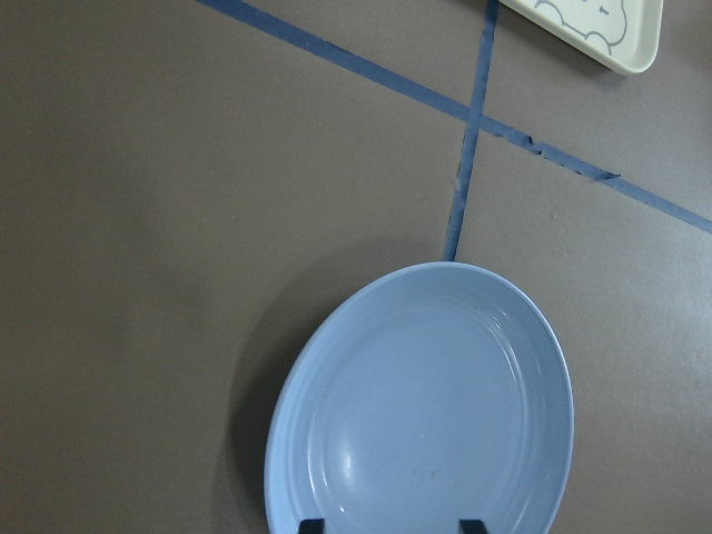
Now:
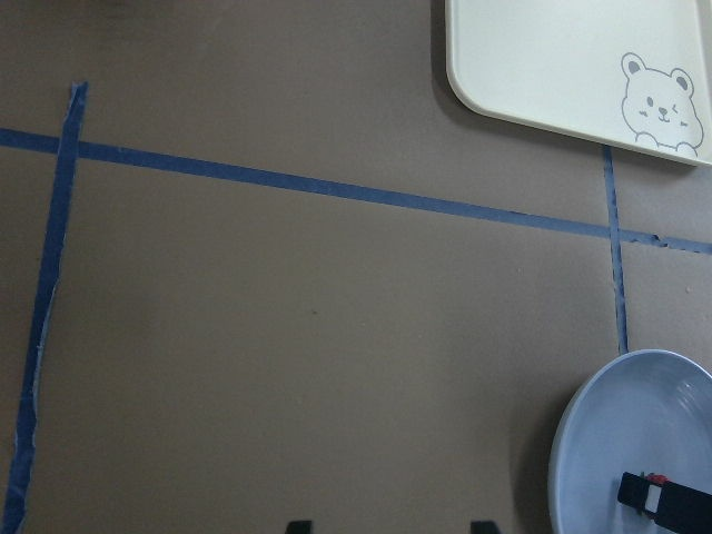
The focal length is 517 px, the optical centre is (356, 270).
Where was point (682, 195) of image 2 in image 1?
[578, 98]
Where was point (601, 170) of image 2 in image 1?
[478, 32]
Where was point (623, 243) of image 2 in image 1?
[483, 133]
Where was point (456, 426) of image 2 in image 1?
[164, 309]
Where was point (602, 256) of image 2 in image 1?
[449, 141]
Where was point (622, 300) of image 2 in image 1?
[461, 205]
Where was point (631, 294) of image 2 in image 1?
[476, 200]
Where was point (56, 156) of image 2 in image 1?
out of view
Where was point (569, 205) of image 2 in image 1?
[419, 61]
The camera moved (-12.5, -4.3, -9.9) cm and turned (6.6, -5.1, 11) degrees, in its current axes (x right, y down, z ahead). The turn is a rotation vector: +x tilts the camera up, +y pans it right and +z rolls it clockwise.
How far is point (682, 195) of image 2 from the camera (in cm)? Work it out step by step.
In image 1: (578, 98)
Lens distortion: small
Corrected for the turn = (578, 98) rotated by (-6.6, 5.1, -11) degrees = (593, 113)
Parallax in x = 593 - 682 = -89 px
Pixels from centre = 593 - 356 = 237 px
Depth = (focal length × move right - pixels from centre × move ahead) / parallax = (517 × (-12.5) - 237 × (-9.9)) / (-89) = (-6462.5 - (-2346.3)) / (-89) = -4116.2 / (-89) = 46.2 cm
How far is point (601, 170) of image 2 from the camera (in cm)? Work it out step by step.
In image 1: (478, 32)
Lens distortion: small
Corrected for the turn = (478, 32) rotated by (-6.6, 5.1, -11) degrees = (479, 74)
Parallax in x = 479 - 601 = -122 px
Pixels from centre = 479 - 356 = 123 px
Depth = (focal length × move right - pixels from centre × move ahead) / parallax = (517 × (-12.5) - 123 × (-9.9)) / (-122) = (-6462.5 - (-1217.7)) / (-122) = -5244.8 / (-122) = 43.0 cm
